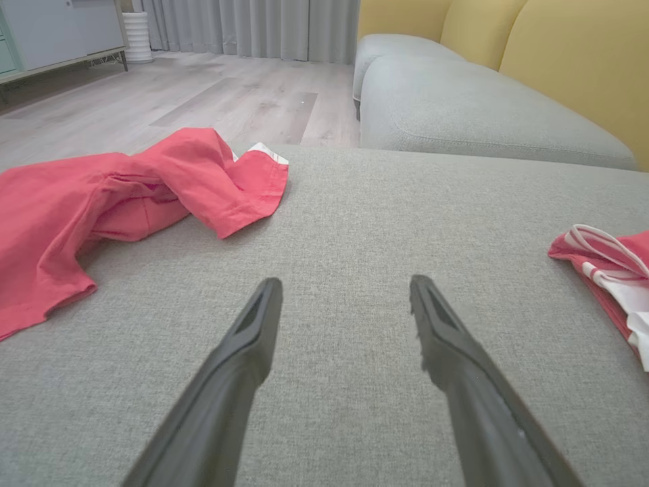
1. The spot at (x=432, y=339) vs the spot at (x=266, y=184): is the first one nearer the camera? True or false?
True
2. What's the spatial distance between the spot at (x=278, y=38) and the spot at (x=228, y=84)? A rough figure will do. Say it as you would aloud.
One hundred forty-six centimetres
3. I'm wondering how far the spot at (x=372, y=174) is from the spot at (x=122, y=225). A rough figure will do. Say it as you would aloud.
Twenty-five centimetres
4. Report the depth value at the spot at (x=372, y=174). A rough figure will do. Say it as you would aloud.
Thirty-eight centimetres
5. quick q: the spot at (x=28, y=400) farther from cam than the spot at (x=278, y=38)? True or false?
False
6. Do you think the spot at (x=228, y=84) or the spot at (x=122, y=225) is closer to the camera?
The spot at (x=122, y=225)
